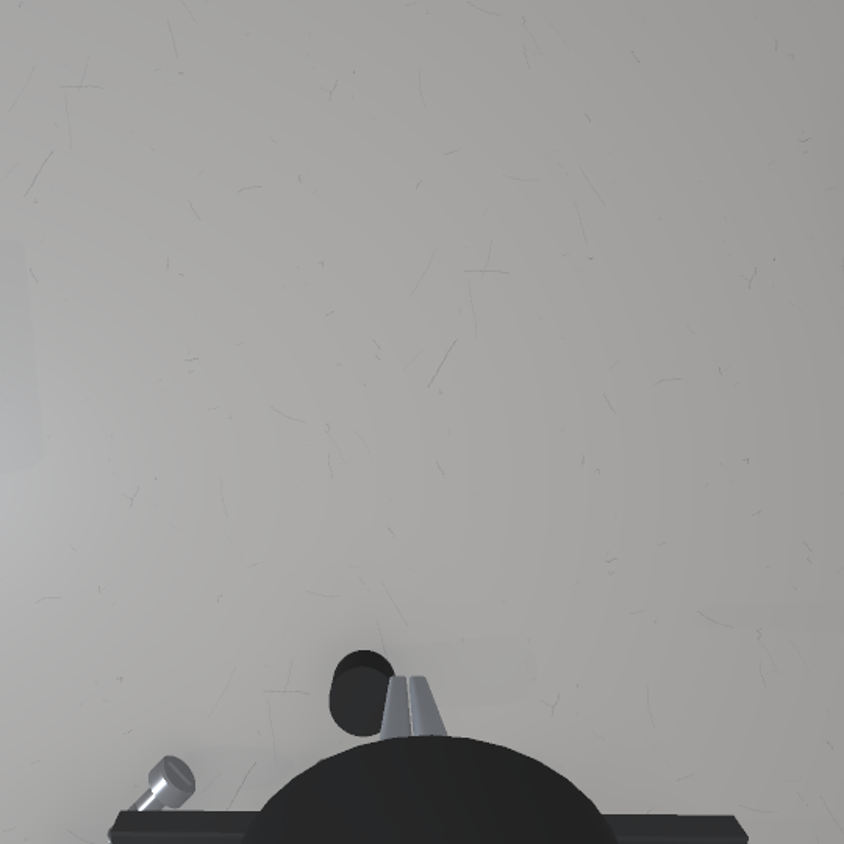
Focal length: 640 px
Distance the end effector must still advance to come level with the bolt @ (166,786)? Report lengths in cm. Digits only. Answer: 1.0
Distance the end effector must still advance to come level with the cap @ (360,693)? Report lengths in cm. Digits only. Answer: 1.5
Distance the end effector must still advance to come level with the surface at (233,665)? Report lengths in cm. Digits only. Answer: 3.3
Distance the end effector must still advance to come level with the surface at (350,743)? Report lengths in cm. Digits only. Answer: 2.6
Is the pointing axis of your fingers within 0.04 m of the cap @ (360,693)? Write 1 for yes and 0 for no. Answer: 1
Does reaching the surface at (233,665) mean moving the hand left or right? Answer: left
